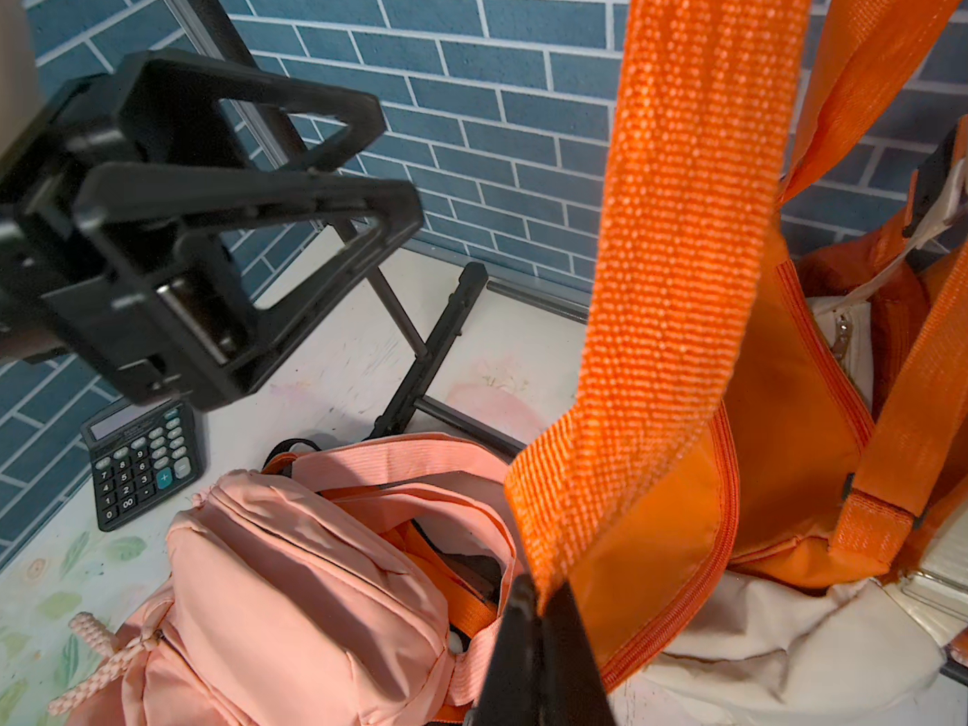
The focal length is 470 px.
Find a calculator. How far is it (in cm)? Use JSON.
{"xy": [146, 459], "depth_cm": 56.9}
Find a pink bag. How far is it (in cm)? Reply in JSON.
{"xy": [294, 626], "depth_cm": 32.4}
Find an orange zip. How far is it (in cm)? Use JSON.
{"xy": [843, 392], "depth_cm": 35.5}
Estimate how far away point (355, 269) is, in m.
0.16
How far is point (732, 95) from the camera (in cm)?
6.6
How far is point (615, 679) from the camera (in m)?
0.14
